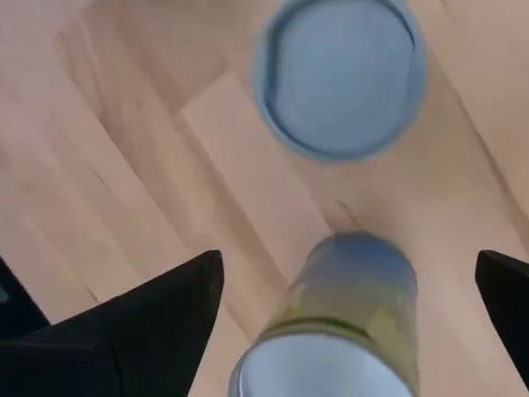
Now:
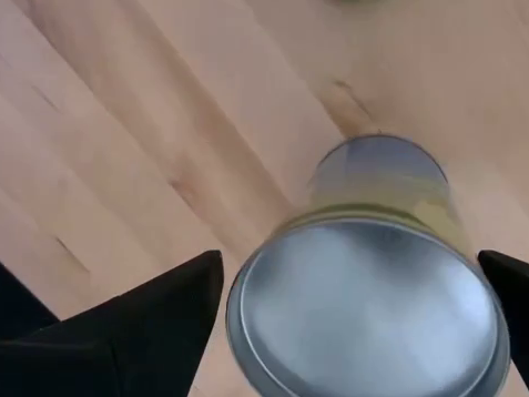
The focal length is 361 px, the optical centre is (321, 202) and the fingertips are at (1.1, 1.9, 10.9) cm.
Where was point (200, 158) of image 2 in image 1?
[220, 242]
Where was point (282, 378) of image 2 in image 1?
out of view
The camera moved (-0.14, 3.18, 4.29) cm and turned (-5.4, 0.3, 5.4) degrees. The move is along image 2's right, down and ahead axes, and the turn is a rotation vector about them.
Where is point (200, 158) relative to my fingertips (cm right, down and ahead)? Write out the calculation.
Match in image 1: (220, 242)
Lens distortion: small
Without the rotation = (220, 242) rotated by (5.4, -0.3, -5.4) degrees = (221, 217)
Disparity in y = 217 - 158 = 59 px
Pixels from centre = 217 - 202 = 15 px
Depth = (focal length · move down - pixels from centre · move ahead) / disparity = (361 · 3.18 - 15 · 4.29) / 59 = (1147.98 - 64.35) / 59 = 1083.63 / 59 = 18.4 cm
Right of the camera = (x - centre x) · depth / focal length = (200 - 321) · 18.4 / 361 = -6.2 cm
Down from the camera = (y - centre y) · depth / focal length = (158 - 202) · 18.4 / 361 = -2.2 cm
Offset = (right, down, depth) - fingertips = (-6.2, -2.2, 18.4) - (1.1, 1.9, 10.9) = (-7.3, -4.1, 7.5) cm
If I closed now, would that point be between the fingertips? no
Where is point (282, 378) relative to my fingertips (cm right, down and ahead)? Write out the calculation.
Match in image 1: out of view, so can't triangulate
Estimated depth ≈ 10.3 cm
Right of the camera = (x - centre x) · depth / focal length = (282 - 321) · 10.3 / 361 = -1.1 cm
Down from the camera = (y - centre y) · depth / focal length = (378 - 202) · 10.3 / 361 = 5.0 cm
Offset = (right, down, depth) - fingertips = (-1.1, 5.0, 10.3) - (1.1, 1.9, 10.9) = (-2.2, 3.1, -0.6) cm
If I closed now, would that point be between the fingertips? no
